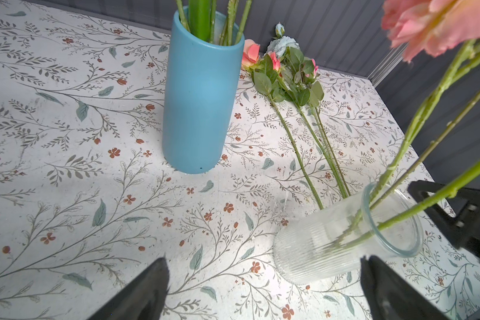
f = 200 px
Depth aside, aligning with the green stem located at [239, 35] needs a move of 1.0 inches left and 3.9 inches up.
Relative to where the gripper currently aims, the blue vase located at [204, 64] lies 2.3 inches left and 2.9 inches up.
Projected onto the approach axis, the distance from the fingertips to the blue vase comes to 5.9 inches.
